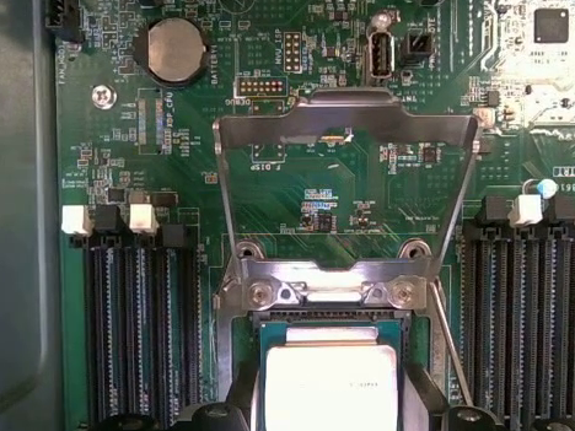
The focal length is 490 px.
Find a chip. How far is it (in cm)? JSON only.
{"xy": [551, 21], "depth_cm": 15.4}
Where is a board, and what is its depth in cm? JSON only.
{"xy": [569, 125], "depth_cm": 15.6}
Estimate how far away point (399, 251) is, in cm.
15.9
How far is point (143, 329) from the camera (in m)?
0.159
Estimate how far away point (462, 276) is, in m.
0.158
